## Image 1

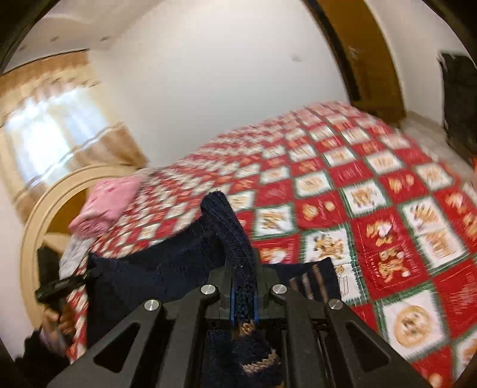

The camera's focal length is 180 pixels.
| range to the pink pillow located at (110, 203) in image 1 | 90 centimeters. |
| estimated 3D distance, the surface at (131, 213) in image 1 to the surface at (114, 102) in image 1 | 176 centimeters. |
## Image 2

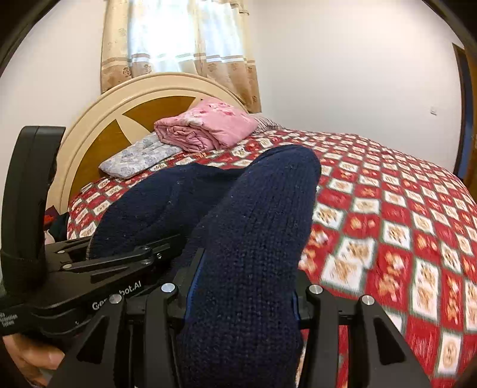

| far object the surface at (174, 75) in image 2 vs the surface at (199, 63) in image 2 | The surface at (199, 63) in image 2. |
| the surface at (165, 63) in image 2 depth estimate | 93 centimeters. |
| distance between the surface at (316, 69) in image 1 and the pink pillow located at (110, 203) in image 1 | 210 centimeters. |
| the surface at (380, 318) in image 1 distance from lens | 13 centimeters. |
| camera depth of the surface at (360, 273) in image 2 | 24 centimeters. |
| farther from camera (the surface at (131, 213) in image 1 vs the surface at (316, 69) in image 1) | The surface at (316, 69) in image 1. |
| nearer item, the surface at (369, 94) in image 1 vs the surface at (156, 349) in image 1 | The surface at (156, 349) in image 1. |
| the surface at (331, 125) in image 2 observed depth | 159 centimeters. |
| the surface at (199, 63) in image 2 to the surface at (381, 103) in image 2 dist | 171 centimeters. |
